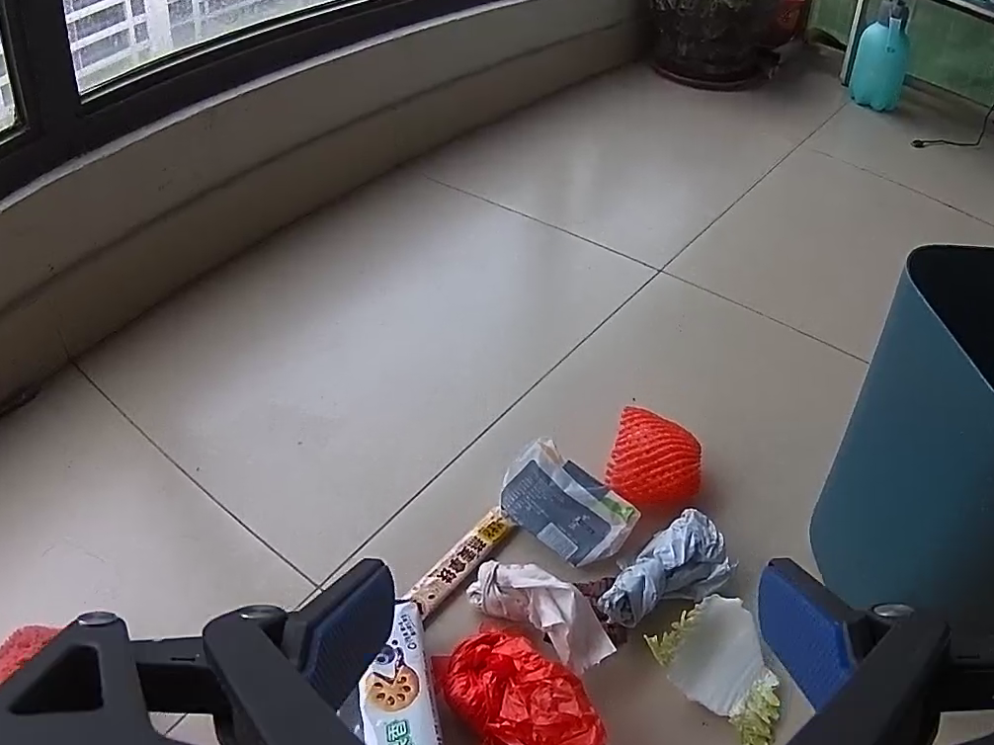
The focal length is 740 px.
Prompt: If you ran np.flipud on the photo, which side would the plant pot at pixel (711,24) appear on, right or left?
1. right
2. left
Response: 1. right

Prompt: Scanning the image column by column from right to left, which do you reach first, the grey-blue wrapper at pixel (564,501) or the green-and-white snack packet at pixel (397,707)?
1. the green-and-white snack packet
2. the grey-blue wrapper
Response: 2. the grey-blue wrapper

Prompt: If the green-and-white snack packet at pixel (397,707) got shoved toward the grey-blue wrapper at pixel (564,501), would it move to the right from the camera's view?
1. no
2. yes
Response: 2. yes

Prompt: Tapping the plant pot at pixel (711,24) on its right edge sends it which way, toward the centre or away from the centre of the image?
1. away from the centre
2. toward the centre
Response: 2. toward the centre

